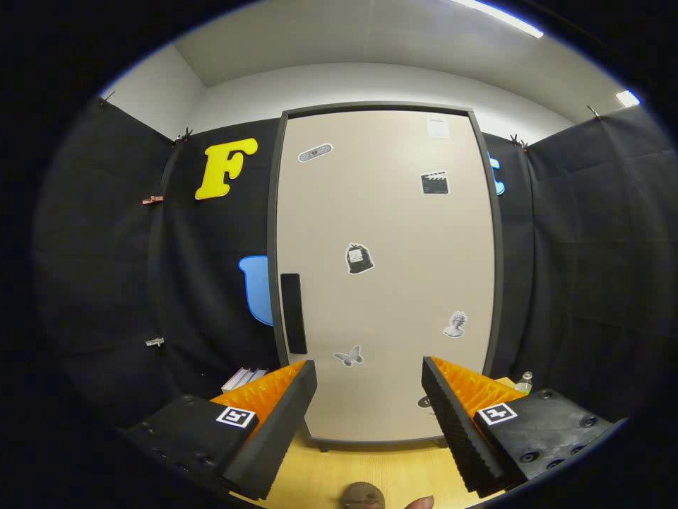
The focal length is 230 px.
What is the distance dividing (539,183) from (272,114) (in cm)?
135.7

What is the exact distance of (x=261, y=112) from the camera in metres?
0.931

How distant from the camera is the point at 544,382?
0.561 meters

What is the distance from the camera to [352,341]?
347 mm

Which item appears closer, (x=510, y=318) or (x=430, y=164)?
(x=430, y=164)

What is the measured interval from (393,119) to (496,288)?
1.254 feet

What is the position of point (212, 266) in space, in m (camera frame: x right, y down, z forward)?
(-0.547, 0.054, 0.890)

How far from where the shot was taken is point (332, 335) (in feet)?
1.157

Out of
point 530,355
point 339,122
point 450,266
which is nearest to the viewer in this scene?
point 450,266

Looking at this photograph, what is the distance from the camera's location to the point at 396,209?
0.339 m

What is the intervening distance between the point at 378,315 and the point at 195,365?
1.011 meters

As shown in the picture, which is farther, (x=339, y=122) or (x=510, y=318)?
(x=510, y=318)

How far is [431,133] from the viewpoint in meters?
0.332

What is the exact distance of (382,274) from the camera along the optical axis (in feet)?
1.116

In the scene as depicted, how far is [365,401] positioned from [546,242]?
1017 millimetres

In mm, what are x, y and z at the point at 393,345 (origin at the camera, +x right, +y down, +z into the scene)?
(84, 166, 336)

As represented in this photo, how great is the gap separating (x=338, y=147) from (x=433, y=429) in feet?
2.198

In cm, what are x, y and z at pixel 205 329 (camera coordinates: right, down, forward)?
(-60.1, 36.1, 85.4)

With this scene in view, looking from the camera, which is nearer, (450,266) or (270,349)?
(450,266)

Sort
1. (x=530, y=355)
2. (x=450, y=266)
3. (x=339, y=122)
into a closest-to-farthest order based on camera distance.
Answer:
(x=450, y=266)
(x=339, y=122)
(x=530, y=355)

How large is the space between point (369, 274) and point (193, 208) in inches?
37.51

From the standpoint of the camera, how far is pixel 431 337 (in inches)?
12.79

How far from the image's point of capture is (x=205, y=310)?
0.860 metres
